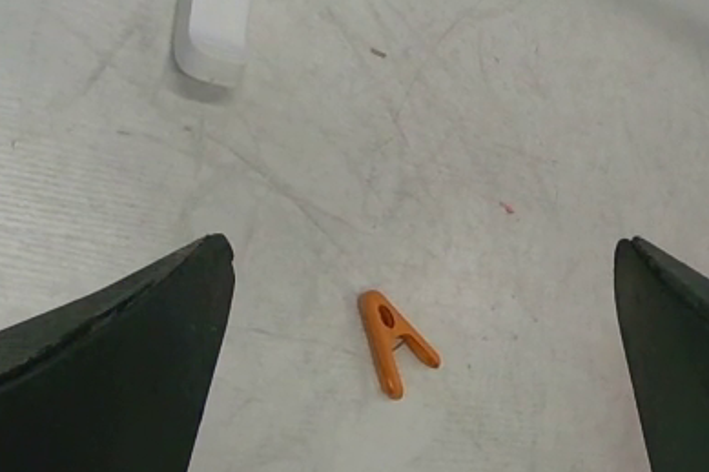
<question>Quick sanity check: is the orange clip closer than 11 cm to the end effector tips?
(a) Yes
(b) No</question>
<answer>b</answer>
